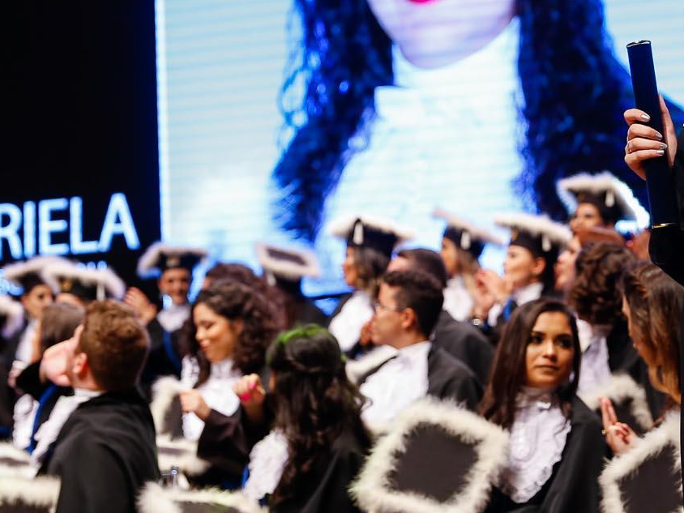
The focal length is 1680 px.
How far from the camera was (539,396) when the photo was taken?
17.3ft

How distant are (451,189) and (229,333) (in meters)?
4.52

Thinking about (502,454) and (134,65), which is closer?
(502,454)

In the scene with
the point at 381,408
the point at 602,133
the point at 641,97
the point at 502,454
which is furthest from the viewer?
the point at 602,133

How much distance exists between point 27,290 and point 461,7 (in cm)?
338

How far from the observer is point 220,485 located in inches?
243

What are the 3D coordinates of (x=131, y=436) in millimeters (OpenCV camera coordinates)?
(-694, 592, 5617)

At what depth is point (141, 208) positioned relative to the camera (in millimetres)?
12241

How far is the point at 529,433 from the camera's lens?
5.19 meters

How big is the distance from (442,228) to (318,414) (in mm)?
5675

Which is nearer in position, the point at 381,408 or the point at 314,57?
the point at 381,408

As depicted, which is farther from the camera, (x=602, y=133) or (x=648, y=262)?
(x=602, y=133)

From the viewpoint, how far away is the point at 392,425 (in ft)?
16.8

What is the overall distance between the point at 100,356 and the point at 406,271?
1595mm

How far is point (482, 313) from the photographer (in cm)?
874

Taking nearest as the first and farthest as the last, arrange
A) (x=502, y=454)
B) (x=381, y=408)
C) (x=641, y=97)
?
(x=641, y=97), (x=502, y=454), (x=381, y=408)

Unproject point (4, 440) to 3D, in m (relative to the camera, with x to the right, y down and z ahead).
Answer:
(-1.72, 0.93, 8.67)

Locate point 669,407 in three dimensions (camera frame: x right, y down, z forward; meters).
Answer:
(0.97, 0.45, 5.02)

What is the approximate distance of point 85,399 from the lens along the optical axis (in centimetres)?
614

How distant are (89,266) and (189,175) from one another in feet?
3.12

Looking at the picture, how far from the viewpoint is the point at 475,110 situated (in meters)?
11.1

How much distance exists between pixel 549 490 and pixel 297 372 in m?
0.94

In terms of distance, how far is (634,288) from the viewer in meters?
5.04
